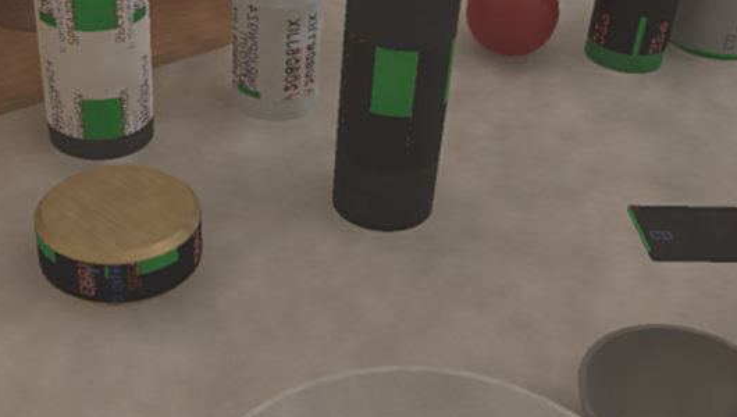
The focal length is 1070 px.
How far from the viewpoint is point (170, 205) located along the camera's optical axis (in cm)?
55.7

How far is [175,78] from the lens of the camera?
736 mm

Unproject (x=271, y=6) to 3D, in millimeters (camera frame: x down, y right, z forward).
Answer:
(-123, -59, 653)

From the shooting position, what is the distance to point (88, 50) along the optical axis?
604 mm

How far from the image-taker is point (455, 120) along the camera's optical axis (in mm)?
719

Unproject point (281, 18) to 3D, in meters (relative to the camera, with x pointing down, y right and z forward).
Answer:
(-0.117, -0.053, 0.658)

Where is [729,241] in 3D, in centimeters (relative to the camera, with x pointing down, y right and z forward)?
(1.9, 21.2, 62.9)

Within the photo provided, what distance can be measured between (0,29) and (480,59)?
0.345 meters

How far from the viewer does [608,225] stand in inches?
24.95

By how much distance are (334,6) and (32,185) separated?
319 millimetres

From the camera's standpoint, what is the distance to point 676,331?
512mm

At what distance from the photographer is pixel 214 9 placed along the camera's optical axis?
80.6 cm

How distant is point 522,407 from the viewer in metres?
0.446

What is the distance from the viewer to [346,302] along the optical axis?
0.559 m
